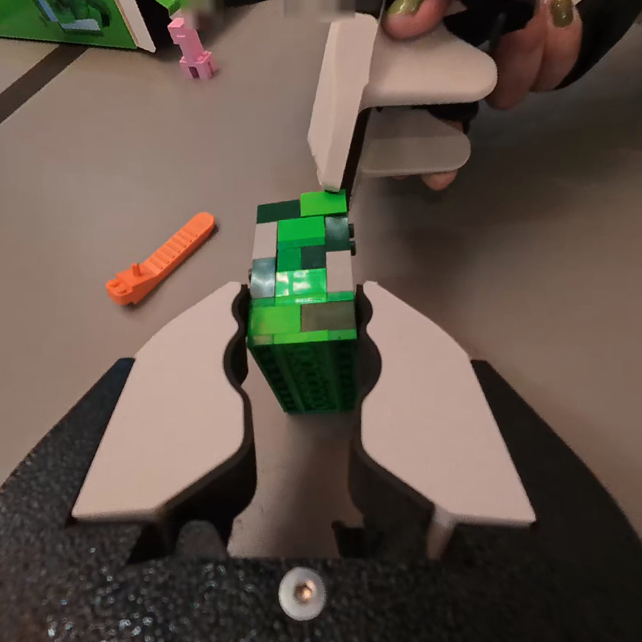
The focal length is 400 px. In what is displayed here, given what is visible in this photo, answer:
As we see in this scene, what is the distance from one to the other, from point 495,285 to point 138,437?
0.166 metres

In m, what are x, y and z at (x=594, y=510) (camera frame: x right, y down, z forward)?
(0.043, 0.030, 0.066)

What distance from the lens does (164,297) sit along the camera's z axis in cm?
21.5

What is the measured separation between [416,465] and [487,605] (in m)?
0.023

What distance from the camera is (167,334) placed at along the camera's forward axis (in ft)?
0.325

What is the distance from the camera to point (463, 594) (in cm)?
5.1

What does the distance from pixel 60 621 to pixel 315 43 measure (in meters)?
0.382

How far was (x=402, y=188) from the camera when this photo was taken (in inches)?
8.95

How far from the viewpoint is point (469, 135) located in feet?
0.786

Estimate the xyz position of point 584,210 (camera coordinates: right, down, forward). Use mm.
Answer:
(127, -54, 201)

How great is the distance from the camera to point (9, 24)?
419mm

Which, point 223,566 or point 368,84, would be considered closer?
point 223,566

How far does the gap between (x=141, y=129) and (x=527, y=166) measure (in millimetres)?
271

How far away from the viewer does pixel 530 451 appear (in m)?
0.075

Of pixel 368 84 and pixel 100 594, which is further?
pixel 368 84

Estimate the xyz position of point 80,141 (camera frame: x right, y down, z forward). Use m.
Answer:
(-0.192, -0.143, 0.307)

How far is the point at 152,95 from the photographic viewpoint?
1.062 ft

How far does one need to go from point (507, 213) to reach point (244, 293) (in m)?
0.153

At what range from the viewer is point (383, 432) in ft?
0.252

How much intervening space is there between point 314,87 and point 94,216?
182 millimetres
